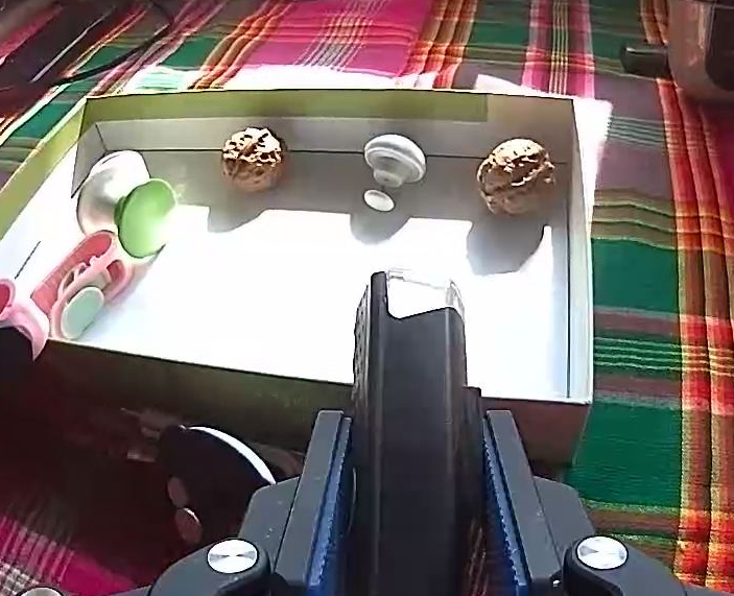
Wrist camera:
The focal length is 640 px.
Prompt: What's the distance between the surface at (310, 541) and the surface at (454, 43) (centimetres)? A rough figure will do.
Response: 34 cm

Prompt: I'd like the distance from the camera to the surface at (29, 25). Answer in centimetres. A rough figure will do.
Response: 51 cm

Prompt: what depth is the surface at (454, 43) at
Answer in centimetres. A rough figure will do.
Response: 36 cm

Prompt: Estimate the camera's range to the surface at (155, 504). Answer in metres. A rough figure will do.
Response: 0.19 m

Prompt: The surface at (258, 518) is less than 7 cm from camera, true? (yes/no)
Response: no

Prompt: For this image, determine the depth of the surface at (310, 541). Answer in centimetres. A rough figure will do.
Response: 8 cm

